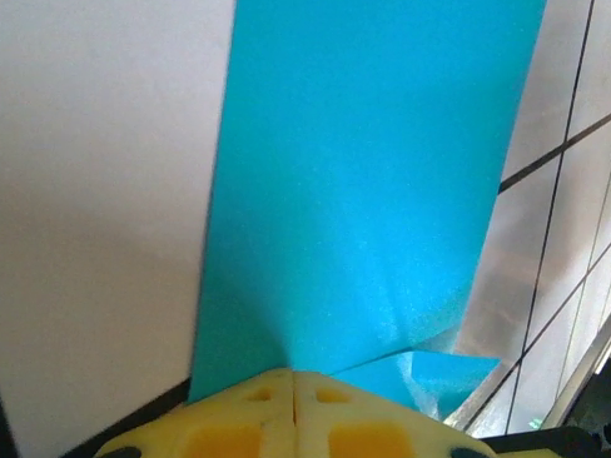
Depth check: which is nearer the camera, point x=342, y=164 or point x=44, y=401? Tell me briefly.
Point x=44, y=401, I think.
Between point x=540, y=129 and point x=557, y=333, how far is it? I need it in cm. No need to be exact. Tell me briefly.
Roughly 17 centimetres.
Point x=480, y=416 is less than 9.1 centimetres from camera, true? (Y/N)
N.
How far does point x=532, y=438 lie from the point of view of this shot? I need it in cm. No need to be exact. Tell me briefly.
Approximately 16 centimetres.
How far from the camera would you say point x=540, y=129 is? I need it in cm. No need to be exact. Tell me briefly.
The depth is 17 centimetres.
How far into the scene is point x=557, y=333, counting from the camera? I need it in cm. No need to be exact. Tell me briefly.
That's 29 centimetres.
